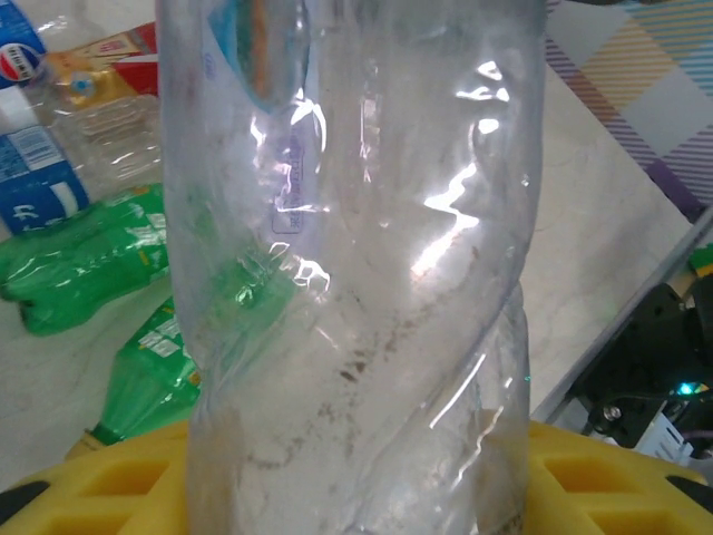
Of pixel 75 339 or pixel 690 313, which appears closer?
pixel 75 339

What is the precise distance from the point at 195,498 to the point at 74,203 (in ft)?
0.87

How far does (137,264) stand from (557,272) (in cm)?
38.4

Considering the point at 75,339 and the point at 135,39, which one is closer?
the point at 75,339

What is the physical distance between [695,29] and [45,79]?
0.69 metres

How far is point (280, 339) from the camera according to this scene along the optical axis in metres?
0.07

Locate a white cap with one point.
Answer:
(16,108)

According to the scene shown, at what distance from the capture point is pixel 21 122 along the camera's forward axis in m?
0.29

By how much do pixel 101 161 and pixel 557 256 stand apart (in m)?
0.42

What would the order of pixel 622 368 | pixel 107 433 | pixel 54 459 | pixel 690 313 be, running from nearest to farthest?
pixel 107 433 → pixel 54 459 → pixel 690 313 → pixel 622 368

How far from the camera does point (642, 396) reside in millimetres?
398

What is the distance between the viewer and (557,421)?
0.37 m

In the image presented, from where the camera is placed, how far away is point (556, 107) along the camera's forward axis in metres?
0.56

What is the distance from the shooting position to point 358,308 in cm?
6.6

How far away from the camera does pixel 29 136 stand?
0.841 ft

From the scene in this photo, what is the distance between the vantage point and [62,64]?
0.29 meters

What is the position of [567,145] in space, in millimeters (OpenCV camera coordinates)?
(269, -153, 537)

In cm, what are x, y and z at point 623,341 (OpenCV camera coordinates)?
(26.4, 7.0, 41.9)
